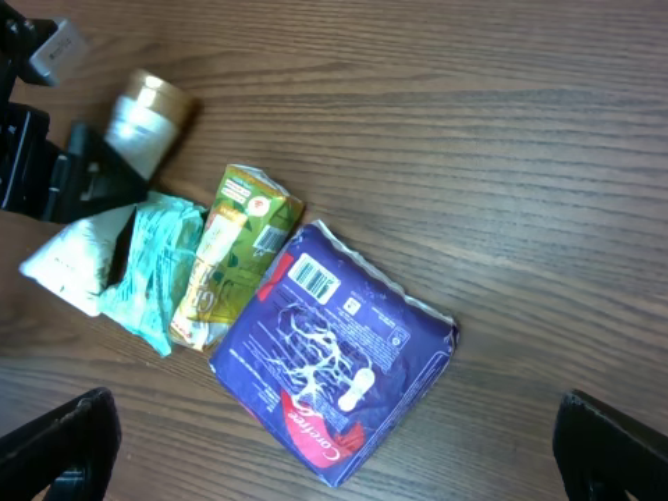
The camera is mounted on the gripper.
<question>In 'from the camera, the barcode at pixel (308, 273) is on the ___ of the pale green packet at pixel (138, 301)', which option is incorrect, right or left? Answer in JSON.</question>
<answer>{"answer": "left"}</answer>
<question>To push the pale green packet at pixel (138, 301) away from the purple packet at pixel (330, 359), which side of the pale green packet at pixel (138, 301) does my hand go on, right or left, from the camera's view? Answer in JSON.</question>
<answer>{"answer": "right"}</answer>
<question>If the screen darkens row by row starting at the top, which of the barcode or the purple packet at pixel (330, 359) goes dark first? Answer in JSON.</question>
<answer>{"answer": "the barcode"}</answer>
